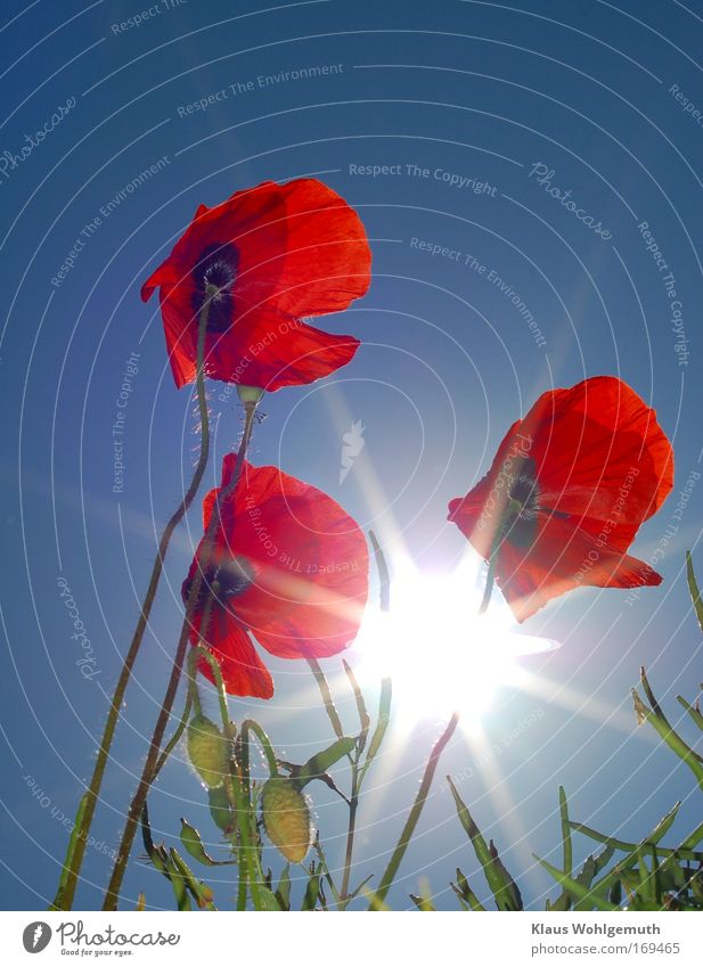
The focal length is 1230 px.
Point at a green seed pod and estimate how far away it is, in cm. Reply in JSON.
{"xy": [286, 818], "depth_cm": 29.3}
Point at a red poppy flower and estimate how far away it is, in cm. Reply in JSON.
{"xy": [570, 494], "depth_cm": 34.8}
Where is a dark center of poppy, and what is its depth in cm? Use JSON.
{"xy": [219, 279], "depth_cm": 34.8}
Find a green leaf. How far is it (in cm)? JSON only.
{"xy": [488, 859], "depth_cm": 29.1}
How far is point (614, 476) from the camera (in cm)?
34.0
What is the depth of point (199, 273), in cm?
34.5
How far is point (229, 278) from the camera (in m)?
0.348
